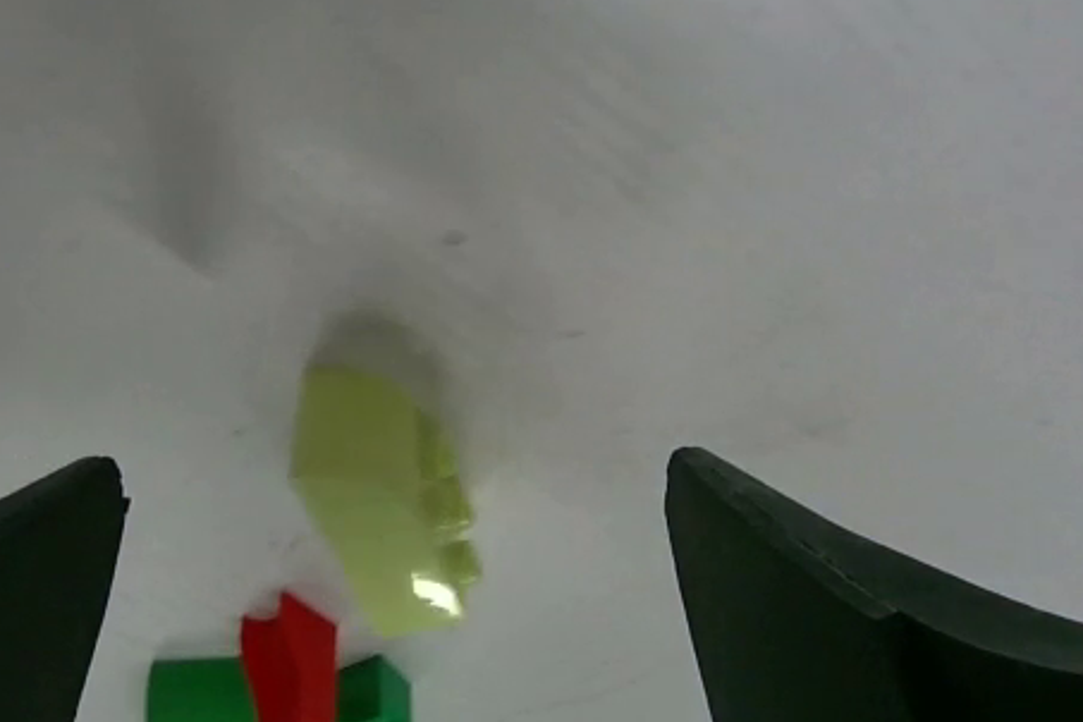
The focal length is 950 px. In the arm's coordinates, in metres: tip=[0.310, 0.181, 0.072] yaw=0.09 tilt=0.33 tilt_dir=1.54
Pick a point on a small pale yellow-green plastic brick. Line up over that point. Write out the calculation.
Small pale yellow-green plastic brick: at (376, 464)
Going straight down, the gripper lands at: (389, 330)
Offset right in the image: about -0.003 m
Offset up in the image: about -0.015 m
Image right, in the arm's axes = (cos(yaw), sin(yaw)) = (cos(0.09), sin(0.09)) = (0.996, 0.090)
Image up, in the arm's axes = (-sin(yaw), cos(yaw)) = (-0.090, 0.996)
Move = offset right * image right + offset up * image up = -0.003 * (0.996, 0.090) + (-0.015) * (-0.090, 0.996) = (-0.002, -0.015) m
Target = tip + move = (0.310, 0.181) + (-0.002, -0.015) = (0.308, 0.166) m
Length of the move = sqrt((-0.002)^2 + (-0.015)^2) = 0.015 m
Already lined up (within 0.02 m)? 0.015 < 0.02, so yes
